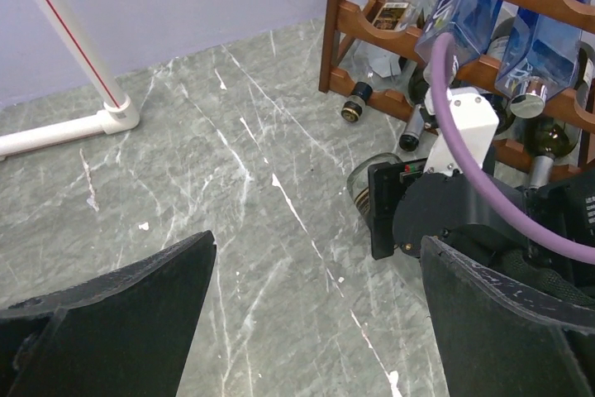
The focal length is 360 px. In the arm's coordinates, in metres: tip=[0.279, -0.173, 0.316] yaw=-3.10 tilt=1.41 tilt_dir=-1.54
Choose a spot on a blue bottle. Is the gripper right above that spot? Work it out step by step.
Blue bottle: pixel (464, 18)
Going straight down, the gripper lands at: (297, 344)
Offset right in the image ≈ 0.166 m
Offset up in the image ≈ 0.325 m
Image right, in the arm's axes = (cos(yaw), sin(yaw)) = (cos(-3.10), sin(-3.10)) = (-0.999, -0.042)
Image up, in the arm's axes = (-sin(yaw), cos(yaw)) = (0.042, -0.999)
Move = offset right × image right + offset up × image up = 0.166 × (-0.999, -0.042) + 0.325 × (0.042, -0.999) = (-0.152, -0.332) m
Target = tip + move = (0.279, -0.173) + (-0.152, -0.332) = (0.127, -0.505) m
Length of the move = √((-0.152)² + (-0.332)²) = 0.365 m
Lined up (within 0.02 m)? 0.365 ≥ 0.02, so no
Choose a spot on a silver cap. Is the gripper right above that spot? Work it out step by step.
Silver cap: pixel (528, 102)
Going straight down, the gripper lands at: (297, 344)
Offset right in the image ≈ 0.227 m
Offset up in the image ≈ 0.222 m
Image right, in the arm's axes = (cos(yaw), sin(yaw)) = (cos(-3.10), sin(-3.10)) = (-0.999, -0.042)
Image up, in the arm's axes = (-sin(yaw), cos(yaw)) = (0.042, -0.999)
Move = offset right × image right + offset up × image up = 0.227 × (-0.999, -0.042) + 0.222 × (0.042, -0.999) = (-0.217, -0.231) m
Target = tip + move = (0.279, -0.173) + (-0.217, -0.231) = (0.062, -0.404) m
Length of the move = √((-0.217)² + (-0.231)²) = 0.317 m
Lined up (within 0.02 m)? 0.317 ≥ 0.02, so no
